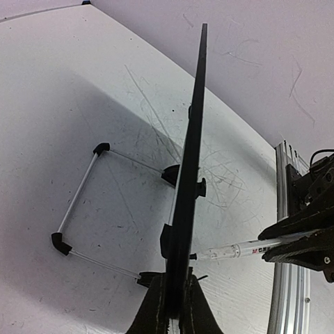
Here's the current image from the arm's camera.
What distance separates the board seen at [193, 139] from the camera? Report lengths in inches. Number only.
3.7
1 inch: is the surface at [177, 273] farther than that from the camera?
Yes
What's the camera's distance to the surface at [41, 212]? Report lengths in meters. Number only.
0.226
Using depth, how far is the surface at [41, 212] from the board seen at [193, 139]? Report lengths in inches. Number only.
8.1
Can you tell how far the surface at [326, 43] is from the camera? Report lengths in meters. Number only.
0.445
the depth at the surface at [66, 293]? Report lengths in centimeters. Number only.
19.5
